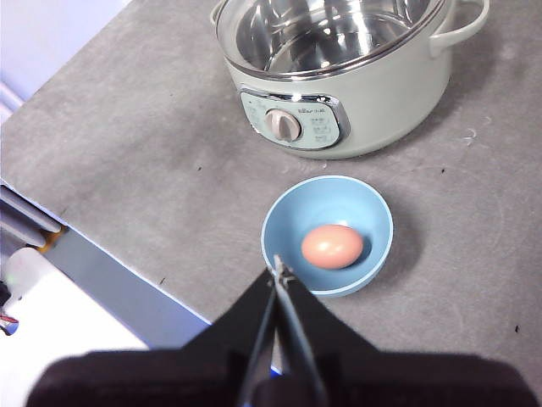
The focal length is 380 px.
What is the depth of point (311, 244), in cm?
36.0
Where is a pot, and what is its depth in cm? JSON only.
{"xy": [335, 76], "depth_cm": 33.4}
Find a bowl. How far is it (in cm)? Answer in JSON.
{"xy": [335, 199], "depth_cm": 39.0}
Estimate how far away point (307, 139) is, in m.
0.393
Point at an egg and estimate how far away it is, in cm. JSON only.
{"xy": [332, 246], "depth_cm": 34.7}
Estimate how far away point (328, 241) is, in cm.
35.0
